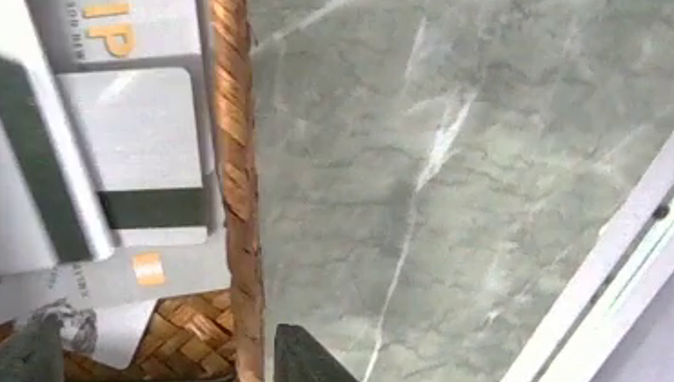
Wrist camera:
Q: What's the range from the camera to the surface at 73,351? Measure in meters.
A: About 0.244 meters.
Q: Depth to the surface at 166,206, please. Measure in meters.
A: About 0.226 meters.
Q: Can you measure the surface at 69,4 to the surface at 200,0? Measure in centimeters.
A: About 3.4 centimeters.
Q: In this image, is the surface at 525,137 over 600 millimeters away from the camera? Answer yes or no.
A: No.
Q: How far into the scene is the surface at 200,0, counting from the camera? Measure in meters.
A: About 0.207 meters.
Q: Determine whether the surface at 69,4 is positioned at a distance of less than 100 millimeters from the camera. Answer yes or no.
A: No.
